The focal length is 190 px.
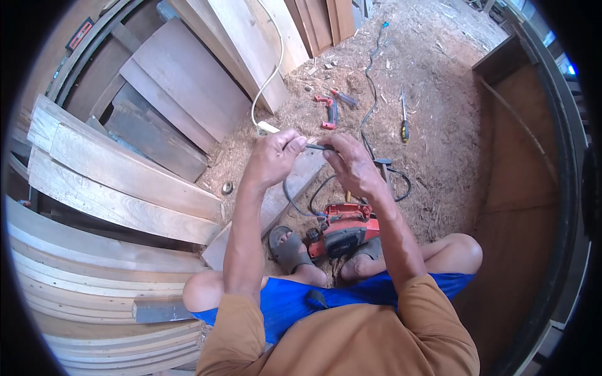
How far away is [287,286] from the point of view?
0.452m

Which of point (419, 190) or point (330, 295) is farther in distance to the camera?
point (419, 190)

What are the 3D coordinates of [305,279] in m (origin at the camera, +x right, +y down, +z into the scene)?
(0.012, 0.277, 0.559)

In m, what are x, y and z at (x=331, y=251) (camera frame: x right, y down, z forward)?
(0.091, 0.184, 0.563)

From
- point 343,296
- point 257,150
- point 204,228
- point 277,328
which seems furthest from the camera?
point 204,228

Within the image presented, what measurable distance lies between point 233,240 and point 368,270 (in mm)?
425

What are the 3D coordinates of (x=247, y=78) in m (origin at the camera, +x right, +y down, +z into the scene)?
(-0.197, -0.412, 0.601)

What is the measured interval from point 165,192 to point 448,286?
823 mm

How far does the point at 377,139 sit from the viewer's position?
71.7 cm

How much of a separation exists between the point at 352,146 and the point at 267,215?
38.1 cm

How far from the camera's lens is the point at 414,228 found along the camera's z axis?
2.177 feet

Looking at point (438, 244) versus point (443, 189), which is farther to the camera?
point (443, 189)

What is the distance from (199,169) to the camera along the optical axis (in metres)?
0.726

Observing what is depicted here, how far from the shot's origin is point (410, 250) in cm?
31.9

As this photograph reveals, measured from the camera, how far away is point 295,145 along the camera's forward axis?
0.315 m

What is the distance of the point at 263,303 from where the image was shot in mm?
400

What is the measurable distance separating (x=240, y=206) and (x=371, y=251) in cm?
48.2

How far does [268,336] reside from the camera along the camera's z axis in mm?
369

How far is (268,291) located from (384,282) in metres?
0.320

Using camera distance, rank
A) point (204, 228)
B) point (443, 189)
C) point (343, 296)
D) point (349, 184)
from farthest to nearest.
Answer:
point (443, 189)
point (204, 228)
point (343, 296)
point (349, 184)

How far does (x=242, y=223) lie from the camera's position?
31.5 centimetres

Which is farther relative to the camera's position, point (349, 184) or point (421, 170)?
point (421, 170)

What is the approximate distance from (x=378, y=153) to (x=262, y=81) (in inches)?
20.43
